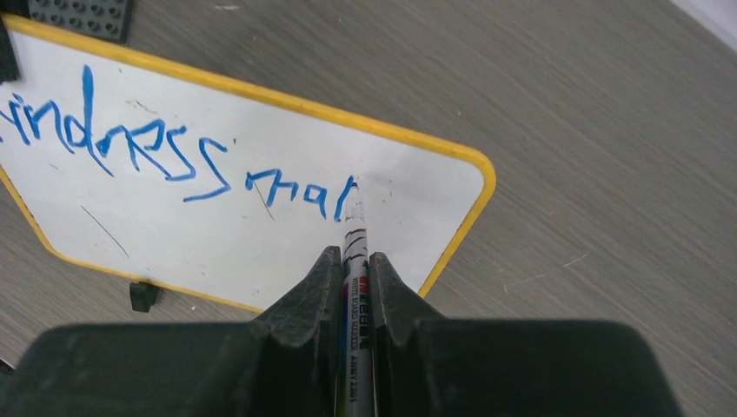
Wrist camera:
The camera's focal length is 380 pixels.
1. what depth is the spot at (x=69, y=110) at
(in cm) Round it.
20
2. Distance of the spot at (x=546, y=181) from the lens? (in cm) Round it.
39
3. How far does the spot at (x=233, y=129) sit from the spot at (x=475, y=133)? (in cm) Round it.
27
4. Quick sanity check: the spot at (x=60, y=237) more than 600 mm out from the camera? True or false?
False
